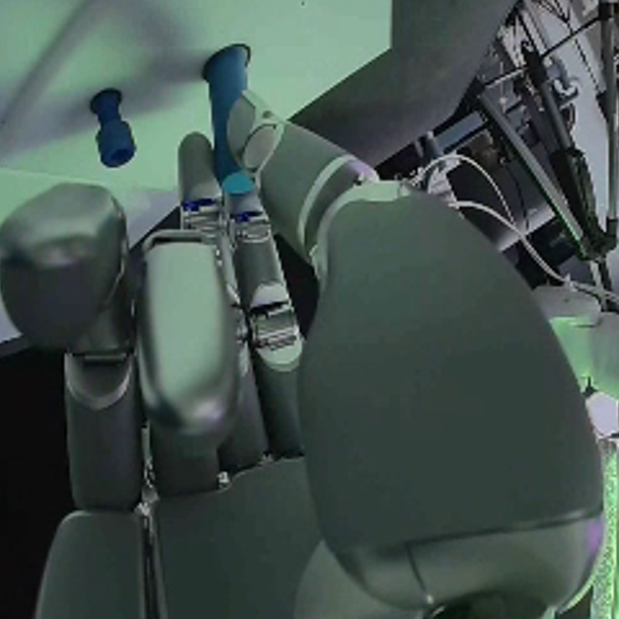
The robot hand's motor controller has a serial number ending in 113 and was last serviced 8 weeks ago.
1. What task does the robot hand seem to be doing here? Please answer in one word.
Grasping
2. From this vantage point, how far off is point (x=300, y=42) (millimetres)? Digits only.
145
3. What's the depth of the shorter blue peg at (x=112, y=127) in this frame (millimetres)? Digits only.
100
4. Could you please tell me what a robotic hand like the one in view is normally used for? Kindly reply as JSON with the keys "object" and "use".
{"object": "robotic hand", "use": "gripping and handling objects"}
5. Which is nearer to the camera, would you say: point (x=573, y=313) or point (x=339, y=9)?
point (x=339, y=9)
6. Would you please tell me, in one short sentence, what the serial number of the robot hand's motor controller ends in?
The motor controller's serial number ends in 113.
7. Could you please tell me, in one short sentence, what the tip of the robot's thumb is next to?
The tip of the thumb is next to the longer blue peg.
